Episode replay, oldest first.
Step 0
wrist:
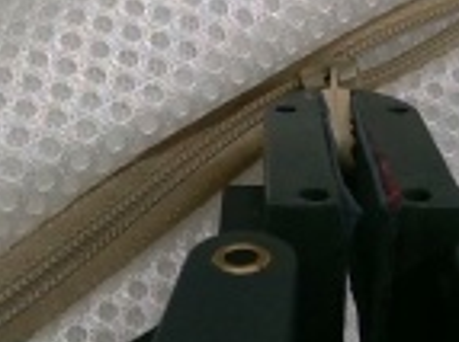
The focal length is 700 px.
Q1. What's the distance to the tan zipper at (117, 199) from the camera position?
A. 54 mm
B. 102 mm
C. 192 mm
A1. B

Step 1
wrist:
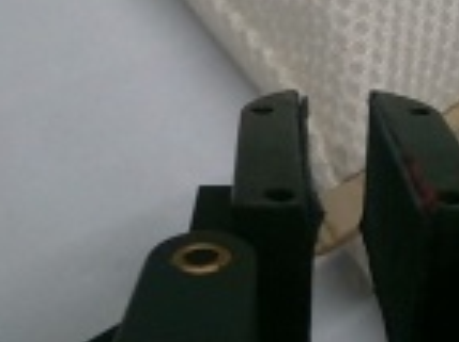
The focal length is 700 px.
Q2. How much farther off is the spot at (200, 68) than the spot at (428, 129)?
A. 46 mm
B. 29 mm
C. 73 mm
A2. C

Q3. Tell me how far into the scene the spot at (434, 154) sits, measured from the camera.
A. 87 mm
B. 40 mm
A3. A

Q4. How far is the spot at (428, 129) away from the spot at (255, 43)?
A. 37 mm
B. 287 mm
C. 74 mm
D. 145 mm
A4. C

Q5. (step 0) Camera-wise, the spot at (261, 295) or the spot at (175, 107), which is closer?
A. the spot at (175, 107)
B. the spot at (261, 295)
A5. B

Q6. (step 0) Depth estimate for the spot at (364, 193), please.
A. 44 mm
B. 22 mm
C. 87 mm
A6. C

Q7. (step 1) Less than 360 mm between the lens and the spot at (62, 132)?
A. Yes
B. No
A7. A

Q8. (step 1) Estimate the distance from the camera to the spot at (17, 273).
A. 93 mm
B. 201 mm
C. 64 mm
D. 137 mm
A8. D

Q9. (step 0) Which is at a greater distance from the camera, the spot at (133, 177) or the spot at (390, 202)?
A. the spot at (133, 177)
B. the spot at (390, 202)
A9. A

